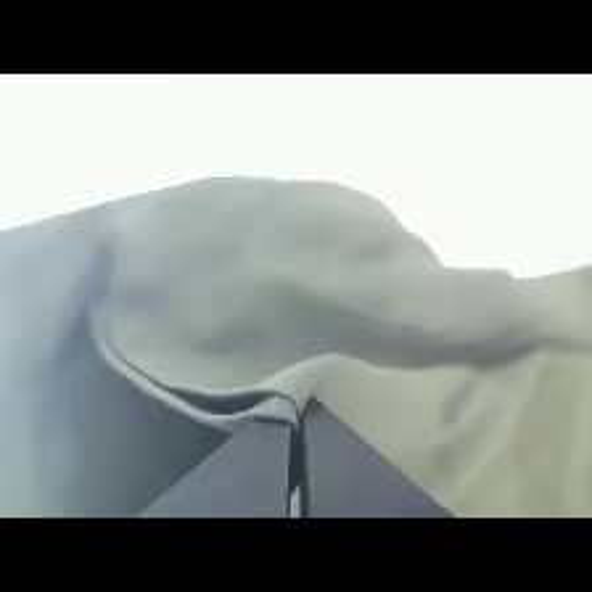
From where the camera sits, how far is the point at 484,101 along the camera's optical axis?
402 millimetres

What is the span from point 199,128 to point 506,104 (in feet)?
0.732

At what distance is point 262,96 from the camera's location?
1.040ft

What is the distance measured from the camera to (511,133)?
0.412 meters

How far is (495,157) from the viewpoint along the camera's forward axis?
40.1cm

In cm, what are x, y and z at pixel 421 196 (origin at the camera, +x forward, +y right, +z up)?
(36.6, 8.4, 6.3)

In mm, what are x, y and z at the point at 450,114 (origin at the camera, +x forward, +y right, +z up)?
(385, 106, 116)

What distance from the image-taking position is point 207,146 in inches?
11.71

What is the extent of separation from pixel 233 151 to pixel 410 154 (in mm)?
115

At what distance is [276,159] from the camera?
1.037 feet

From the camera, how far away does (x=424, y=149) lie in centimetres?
37.1

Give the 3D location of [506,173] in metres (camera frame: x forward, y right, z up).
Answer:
(0.405, 0.146, 0.085)

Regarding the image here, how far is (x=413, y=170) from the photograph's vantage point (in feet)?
1.197

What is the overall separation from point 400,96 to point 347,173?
6.6 cm

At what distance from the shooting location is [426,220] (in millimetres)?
365

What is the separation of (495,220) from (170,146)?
214mm

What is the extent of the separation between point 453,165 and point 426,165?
22 mm

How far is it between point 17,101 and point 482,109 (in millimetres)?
278
